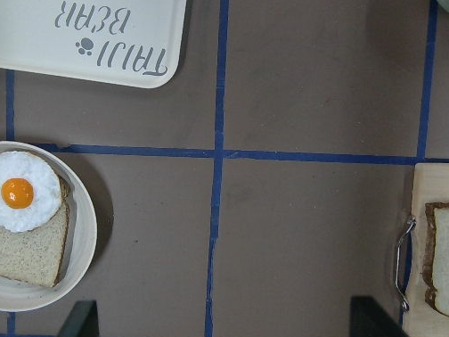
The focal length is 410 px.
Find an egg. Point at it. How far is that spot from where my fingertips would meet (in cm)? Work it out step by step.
Where the fingertips would meet: pixel (221, 307), depth ≈ 16.0 cm
Egg: pixel (21, 198), depth ≈ 46.3 cm
Ahead = object depth - fingertip depth = 46.3 - 16.0 = 30.3 cm
Right of the fingertips ≈ -20.0 cm
Down from the fingertips ≈ -1.2 cm
Distance = sqrt(ahead^2 + right^2 + down^2) = sqrt(30.3^2 + (-20.0)^2 + (-1.2)^2) = 36.3 cm
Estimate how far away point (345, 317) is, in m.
0.51
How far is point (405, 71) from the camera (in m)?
0.47
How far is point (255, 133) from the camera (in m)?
0.48
